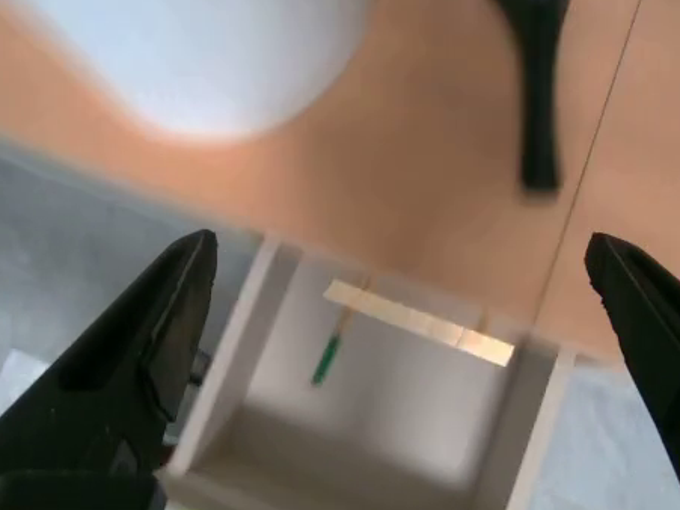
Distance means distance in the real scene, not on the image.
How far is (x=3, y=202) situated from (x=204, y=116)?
3.534 feet

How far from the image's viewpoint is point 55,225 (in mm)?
1107

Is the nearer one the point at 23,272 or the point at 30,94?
the point at 30,94

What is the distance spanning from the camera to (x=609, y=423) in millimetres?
956

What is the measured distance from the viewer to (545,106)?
10.45 inches

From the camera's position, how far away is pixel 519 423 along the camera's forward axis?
1.836 feet

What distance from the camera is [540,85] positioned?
26.6 cm

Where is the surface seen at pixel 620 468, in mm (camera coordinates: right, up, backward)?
(564, -429, -951)

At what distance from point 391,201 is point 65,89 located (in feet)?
0.654

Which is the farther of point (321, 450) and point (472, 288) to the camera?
point (321, 450)

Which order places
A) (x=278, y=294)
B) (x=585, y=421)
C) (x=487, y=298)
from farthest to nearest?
(x=585, y=421) > (x=278, y=294) > (x=487, y=298)

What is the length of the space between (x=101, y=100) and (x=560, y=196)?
274 mm

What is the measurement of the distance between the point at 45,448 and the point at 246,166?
8.87 inches

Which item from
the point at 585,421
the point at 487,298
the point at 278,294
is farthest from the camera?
the point at 585,421

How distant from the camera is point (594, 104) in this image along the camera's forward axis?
28.1 centimetres

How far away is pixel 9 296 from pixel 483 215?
45.09 inches

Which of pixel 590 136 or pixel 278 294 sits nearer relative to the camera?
pixel 590 136

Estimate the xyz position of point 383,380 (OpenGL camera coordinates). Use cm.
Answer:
(6.0, -16.8, -65.5)

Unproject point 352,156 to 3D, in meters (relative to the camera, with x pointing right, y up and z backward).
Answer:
(0.007, 0.056, -0.280)

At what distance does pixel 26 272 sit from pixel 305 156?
1053 mm

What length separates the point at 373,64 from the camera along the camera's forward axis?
0.945 ft

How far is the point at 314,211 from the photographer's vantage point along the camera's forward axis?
27.6 centimetres

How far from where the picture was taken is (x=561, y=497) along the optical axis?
96.8cm
